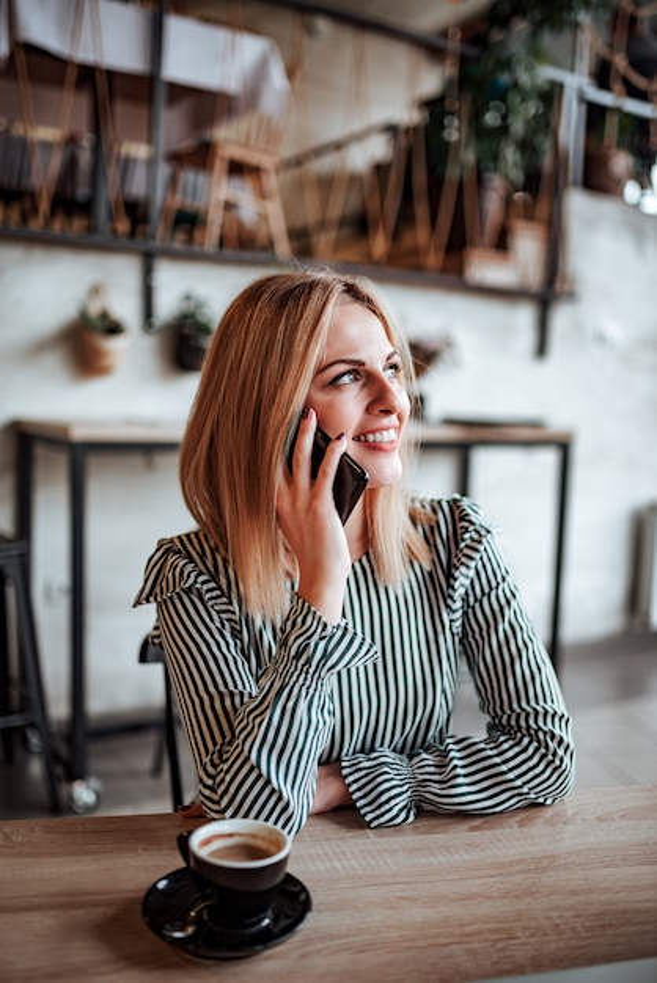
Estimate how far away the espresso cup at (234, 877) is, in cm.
71.1
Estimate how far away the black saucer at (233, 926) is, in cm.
71.5
